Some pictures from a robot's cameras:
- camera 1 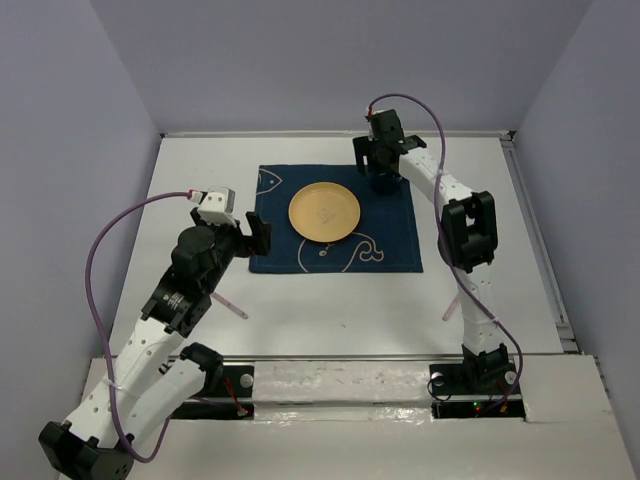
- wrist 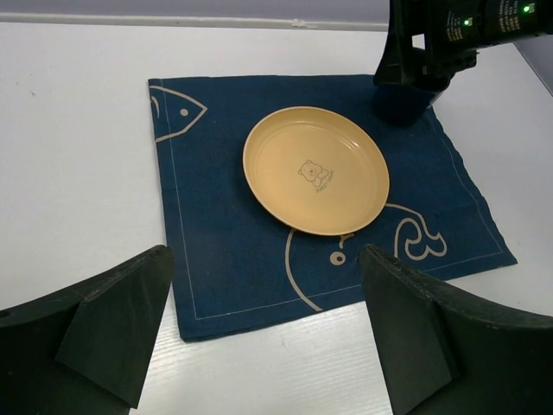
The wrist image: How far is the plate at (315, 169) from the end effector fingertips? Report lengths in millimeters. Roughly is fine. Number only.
332
